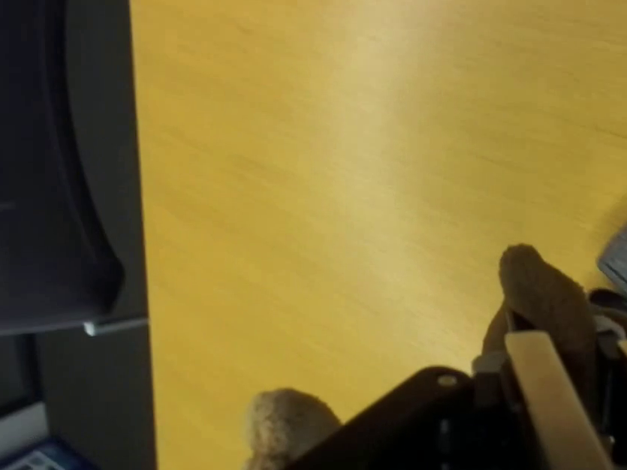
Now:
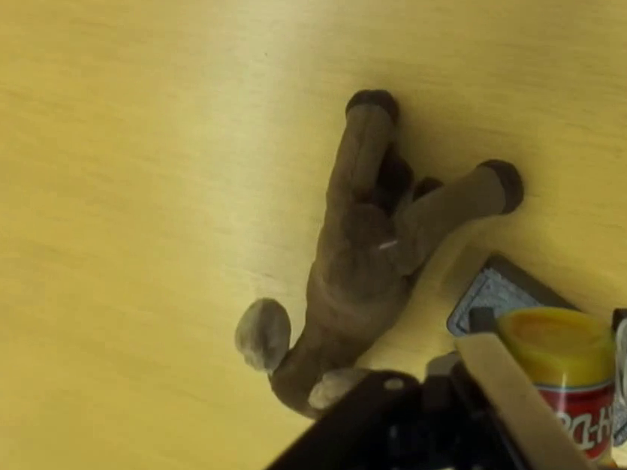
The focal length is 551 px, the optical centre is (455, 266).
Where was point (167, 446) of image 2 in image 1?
[329, 342]
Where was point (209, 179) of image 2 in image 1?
[399, 117]
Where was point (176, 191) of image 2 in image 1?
[369, 125]
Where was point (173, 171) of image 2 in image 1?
[368, 108]
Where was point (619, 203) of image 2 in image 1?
out of view
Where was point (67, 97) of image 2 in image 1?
[290, 39]
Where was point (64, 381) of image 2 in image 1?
[253, 278]
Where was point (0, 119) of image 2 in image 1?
[233, 54]
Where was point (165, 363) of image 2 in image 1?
[338, 272]
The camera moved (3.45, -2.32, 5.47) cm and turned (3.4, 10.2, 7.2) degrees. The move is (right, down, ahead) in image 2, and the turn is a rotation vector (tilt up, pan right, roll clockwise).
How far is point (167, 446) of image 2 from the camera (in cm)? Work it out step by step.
Same point in image 1: (329, 342)
Lens distortion: small
Without the rotation = (329, 342) rotated by (-3.4, -10.2, -7.2) degrees = (232, 404)
Shift in x = 232 - 167 = 65 px
Pixels from centre = 232 - 455 = -223 px
Depth = (focal length * move right - pixels from centre * move ahead) / shift = (551 * 3.45 - (-223) * 5.47) / 65 = (1900.95 - (-1219.81)) / 65 = 3120.76 / 65 = 48.0 cm
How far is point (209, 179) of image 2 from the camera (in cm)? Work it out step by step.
Same point in image 1: (399, 117)
Lens distortion: small
Without the rotation = (399, 117) rotated by (-3.4, -10.2, -7.2) degrees = (282, 161)
Shift in x = 282 - 209 = 73 px
Pixels from centre = 282 - 455 = -173 px
Depth = (focal length * move right - pixels from centre * move ahead) / shift = (551 * 3.45 - (-173) * 5.47) / 73 = (1900.95 - (-946.31)) / 73 = 2847.26 / 73 = 39.0 cm
